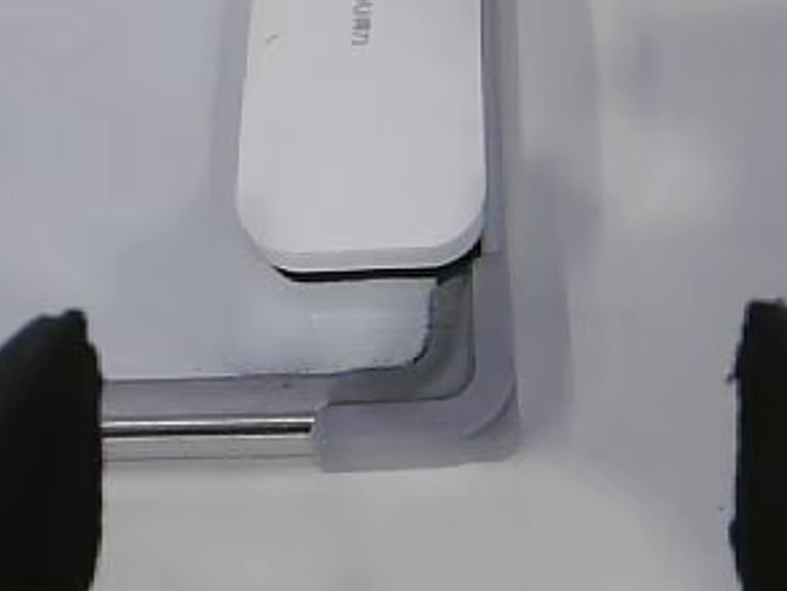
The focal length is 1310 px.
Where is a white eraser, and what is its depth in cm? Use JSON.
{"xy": [358, 149], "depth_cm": 31.5}
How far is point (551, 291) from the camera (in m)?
0.33
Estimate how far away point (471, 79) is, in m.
0.32
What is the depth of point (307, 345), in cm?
32.5
